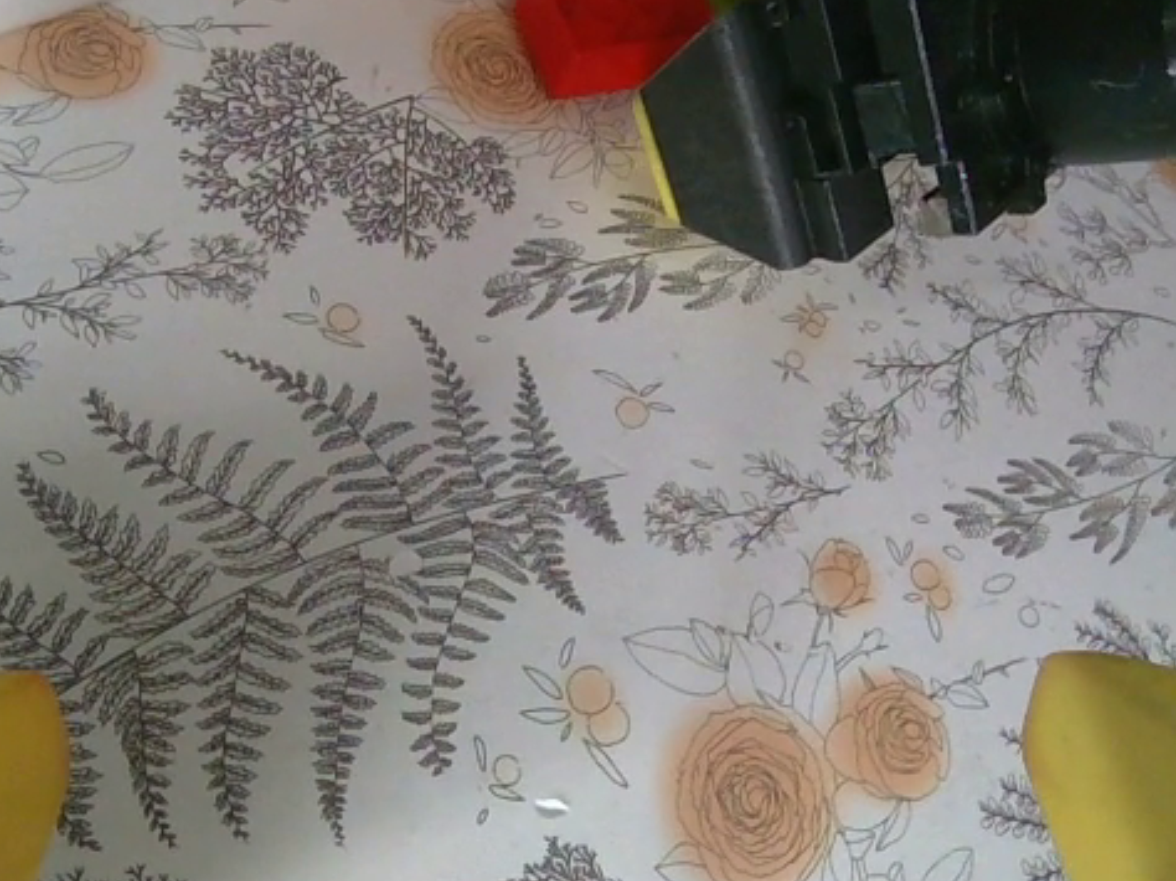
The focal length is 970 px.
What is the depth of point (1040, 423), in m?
0.279
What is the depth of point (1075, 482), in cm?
27.4
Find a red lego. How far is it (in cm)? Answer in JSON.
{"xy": [611, 16], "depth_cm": 25.8}
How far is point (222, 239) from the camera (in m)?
0.223
